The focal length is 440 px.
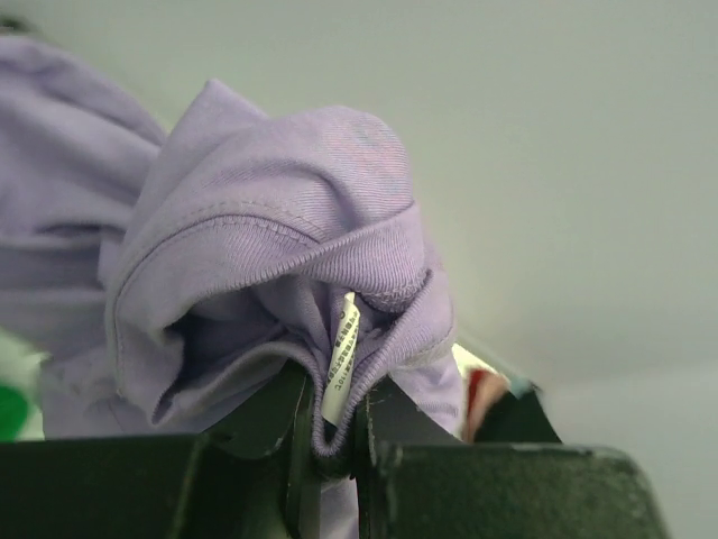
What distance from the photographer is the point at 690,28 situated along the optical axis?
38.7cm

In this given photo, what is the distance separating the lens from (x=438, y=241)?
0.695 metres

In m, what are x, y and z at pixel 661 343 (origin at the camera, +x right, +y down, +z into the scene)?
(0.545, 0.129, 0.799)

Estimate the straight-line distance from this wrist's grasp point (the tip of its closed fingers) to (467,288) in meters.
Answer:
0.660

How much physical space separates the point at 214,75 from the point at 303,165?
1.585 feet

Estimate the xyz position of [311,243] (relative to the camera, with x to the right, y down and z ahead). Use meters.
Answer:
(-0.015, -0.008, 0.120)

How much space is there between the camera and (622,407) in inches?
36.82

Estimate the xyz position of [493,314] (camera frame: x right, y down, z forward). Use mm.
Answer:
(242, 80, 834)

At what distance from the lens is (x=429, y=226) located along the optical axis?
0.670m

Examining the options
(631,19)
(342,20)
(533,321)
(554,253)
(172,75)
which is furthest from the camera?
(533,321)

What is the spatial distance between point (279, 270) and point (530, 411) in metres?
0.801

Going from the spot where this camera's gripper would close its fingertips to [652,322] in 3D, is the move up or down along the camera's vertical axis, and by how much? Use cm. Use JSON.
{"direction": "down", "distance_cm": 6.2}

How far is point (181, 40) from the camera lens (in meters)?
0.499

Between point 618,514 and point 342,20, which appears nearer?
point 618,514

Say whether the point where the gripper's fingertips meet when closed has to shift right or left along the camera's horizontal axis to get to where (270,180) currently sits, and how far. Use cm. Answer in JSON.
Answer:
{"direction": "left", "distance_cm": 1.9}

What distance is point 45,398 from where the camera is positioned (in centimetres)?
16.3

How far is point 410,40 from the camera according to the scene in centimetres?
44.9

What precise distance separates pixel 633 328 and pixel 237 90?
759 millimetres

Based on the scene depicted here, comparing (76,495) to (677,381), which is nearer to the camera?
(76,495)

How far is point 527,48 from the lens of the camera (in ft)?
1.415

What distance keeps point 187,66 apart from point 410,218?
0.514 metres

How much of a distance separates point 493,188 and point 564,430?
694 mm

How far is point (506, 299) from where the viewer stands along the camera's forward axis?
783 mm

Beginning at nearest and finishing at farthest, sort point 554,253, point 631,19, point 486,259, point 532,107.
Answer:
point 631,19, point 532,107, point 554,253, point 486,259

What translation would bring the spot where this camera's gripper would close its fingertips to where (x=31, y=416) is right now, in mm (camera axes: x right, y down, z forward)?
(-265, 92, 205)

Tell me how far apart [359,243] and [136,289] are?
0.067 m

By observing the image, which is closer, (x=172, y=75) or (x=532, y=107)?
(x=532, y=107)
